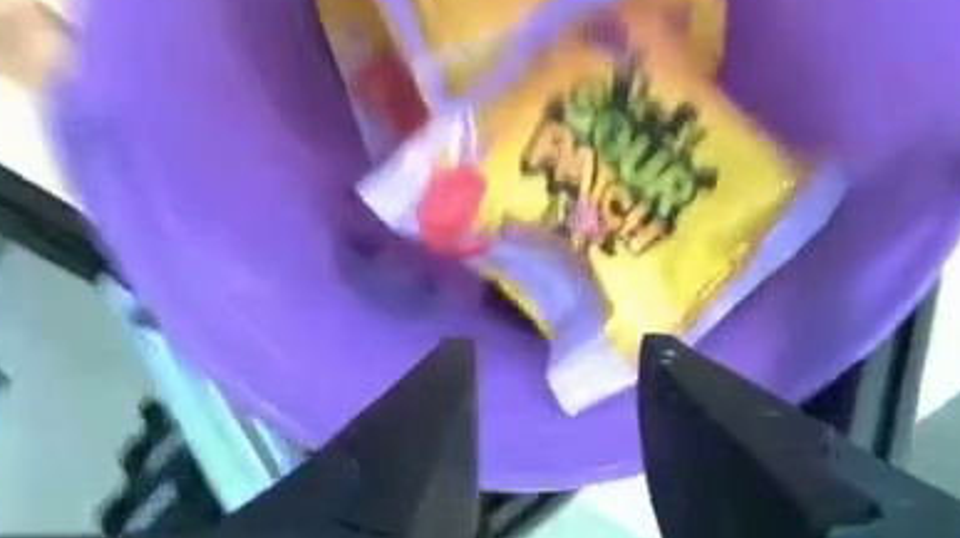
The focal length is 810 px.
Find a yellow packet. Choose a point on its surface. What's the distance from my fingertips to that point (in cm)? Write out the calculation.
Where the fingertips would meet: pixel (573, 368), depth: about 10.9 cm
Yellow packet: pixel (604, 184), depth: about 15.8 cm
Ahead = object depth - fingertip depth = 15.8 - 10.9 = 4.9 cm
Right of the fingertips: about 1.1 cm
Down from the fingertips: about -2.8 cm
Distance = sqrt(ahead^2 + right^2 + down^2) = sqrt(4.9^2 + 1.1^2 + (-2.8)^2) = 5.7 cm
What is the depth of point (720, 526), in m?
0.078
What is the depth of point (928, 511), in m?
0.061
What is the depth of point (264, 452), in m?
0.226
